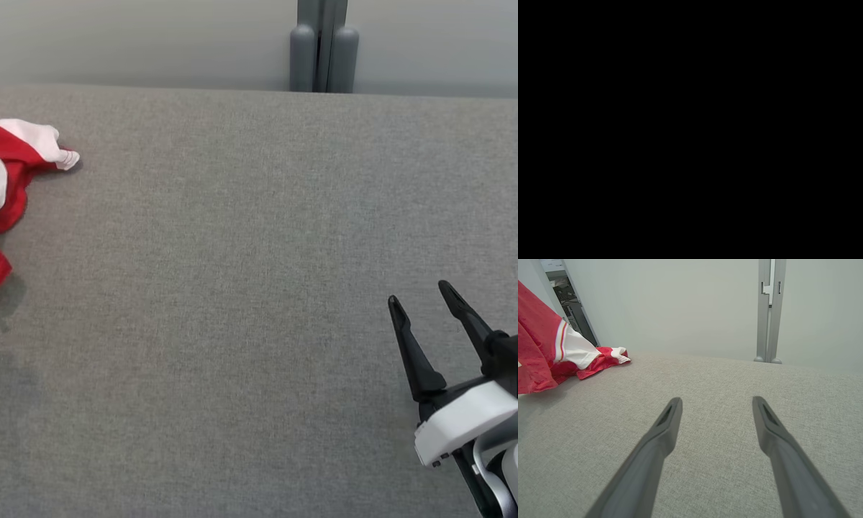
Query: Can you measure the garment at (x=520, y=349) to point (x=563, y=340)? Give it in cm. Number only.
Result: 7.7
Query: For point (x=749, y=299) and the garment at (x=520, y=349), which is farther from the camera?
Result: point (x=749, y=299)
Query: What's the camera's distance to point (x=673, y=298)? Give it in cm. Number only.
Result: 75.4
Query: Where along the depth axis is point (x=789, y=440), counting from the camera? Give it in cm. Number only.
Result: 7.1
